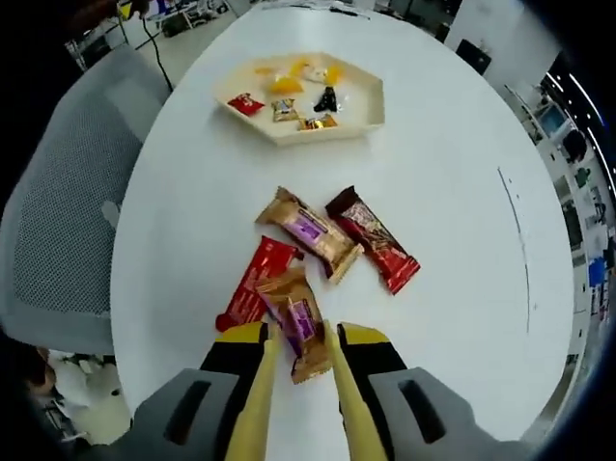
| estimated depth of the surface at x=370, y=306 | 0.15 meters. |
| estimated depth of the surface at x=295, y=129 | 0.20 meters. |
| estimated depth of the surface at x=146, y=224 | 0.16 meters. |
